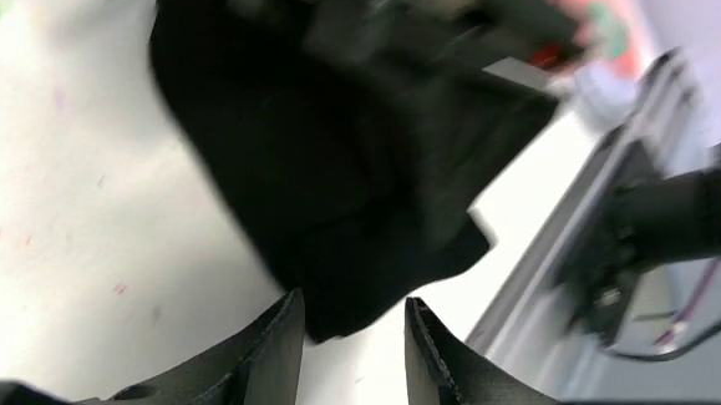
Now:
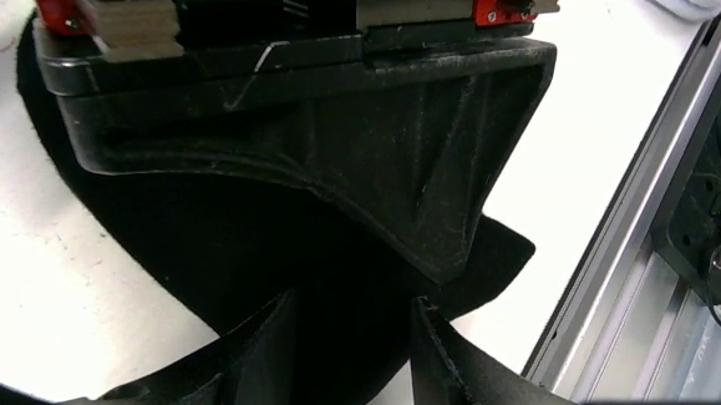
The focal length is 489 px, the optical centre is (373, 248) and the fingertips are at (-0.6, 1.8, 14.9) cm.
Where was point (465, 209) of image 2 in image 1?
[468, 197]
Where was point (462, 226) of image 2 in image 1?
[462, 209]
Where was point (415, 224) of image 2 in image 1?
[439, 196]
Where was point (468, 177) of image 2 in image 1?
[480, 173]
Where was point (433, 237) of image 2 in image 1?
[444, 211]
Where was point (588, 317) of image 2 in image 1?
[506, 324]
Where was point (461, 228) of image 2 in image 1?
[461, 211]
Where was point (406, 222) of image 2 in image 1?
[432, 190]
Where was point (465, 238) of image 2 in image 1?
[460, 219]
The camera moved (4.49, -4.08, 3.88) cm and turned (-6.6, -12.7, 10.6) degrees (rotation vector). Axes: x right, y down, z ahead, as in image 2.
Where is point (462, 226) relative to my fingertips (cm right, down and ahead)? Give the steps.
Match in image 1: (462, 209)
Lens distortion: small
With the camera's turn undone = (462, 209) rotated by (6.6, 12.7, -10.6) degrees = (568, 119)
Disparity in y = 119 - 226 = -107 px
Pixels from centre = 119 - 248 = -129 px
Depth = (focal length * move down - pixels from centre * move ahead) / disparity = (489 * (-4.08) - (-129) * 3.88) / (-107) = (-1995.12 - (-500.52)) / (-107) = -1494.6 / (-107) = 14.0 cm
Right of the camera = (x - centre x) * depth / focal length = (462 - 373) * 14.0 / 489 = 2.5 cm
Down from the camera = (y - centre y) * depth / focal length = (226 - 248) * 14.0 / 489 = -0.6 cm
Offset = (right, down, depth) - fingertips = (2.5, -0.6, 14.0) - (-0.6, 1.8, 14.9) = (3.1, -2.4, -0.9) cm
Would the fingertips close on that exact spot? no
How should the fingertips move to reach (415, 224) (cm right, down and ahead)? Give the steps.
Match in image 1: (439, 196)
Lens distortion: small
With the camera's turn undone = (439, 196) rotated by (6.6, 12.7, -10.6) degrees = (540, 111)
Disparity in x = 540 - 415 = 125 px
Pixels from centre = 540 - 373 = 167 px
Depth = (focal length * move right - pixels from centre * move ahead) / disparity = (489 * 4.49 - 167 * 3.88) / 125 = (2195.61 - 647.96) / 125 = 1547.65 / 125 = 12.4 cm
Right of the camera = (x - centre x) * depth / focal length = (415 - 373) * 12.4 / 489 = 1.1 cm
Down from the camera = (y - centre y) * depth / focal length = (224 - 248) * 12.4 / 489 = -0.6 cm
Offset = (right, down, depth) - fingertips = (1.1, -0.6, 12.4) - (-0.6, 1.8, 14.9) = (1.7, -2.4, -2.5) cm
Would the fingertips close on that exact spot? no
